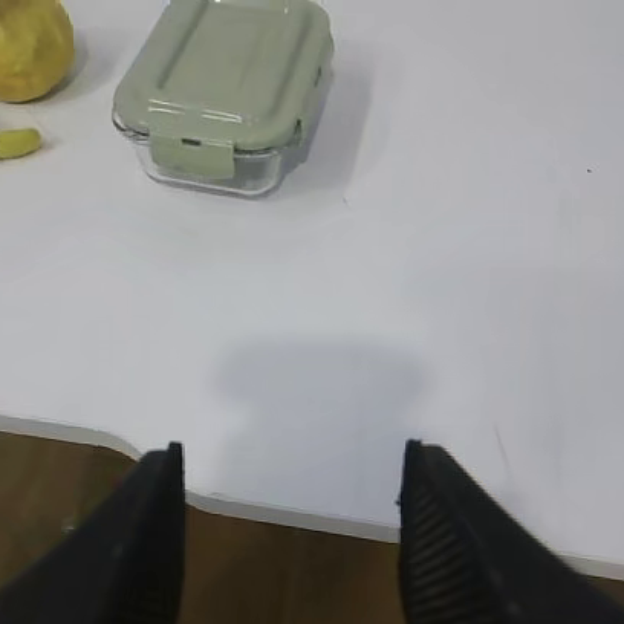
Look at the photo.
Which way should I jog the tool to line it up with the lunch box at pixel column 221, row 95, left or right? The answer is left.
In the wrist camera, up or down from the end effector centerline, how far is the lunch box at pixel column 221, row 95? Moving 2.7 cm up aligns it.
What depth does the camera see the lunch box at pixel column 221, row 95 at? Estimated at 38.7 cm.
